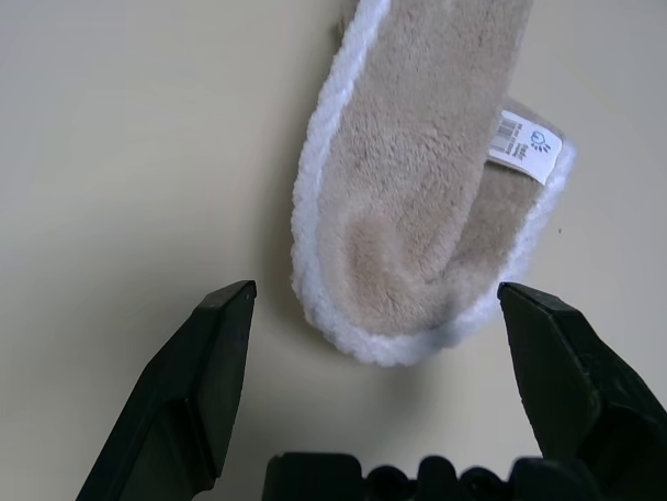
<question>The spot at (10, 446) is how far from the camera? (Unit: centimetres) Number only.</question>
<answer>14</answer>
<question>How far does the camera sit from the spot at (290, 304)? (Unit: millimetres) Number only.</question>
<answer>180</answer>
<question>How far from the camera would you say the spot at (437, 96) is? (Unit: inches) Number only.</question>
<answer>7</answer>
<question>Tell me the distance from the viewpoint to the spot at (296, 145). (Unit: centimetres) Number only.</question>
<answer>21</answer>
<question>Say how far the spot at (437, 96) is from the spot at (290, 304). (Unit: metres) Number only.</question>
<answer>0.10</answer>
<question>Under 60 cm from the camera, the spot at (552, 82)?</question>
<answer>yes</answer>
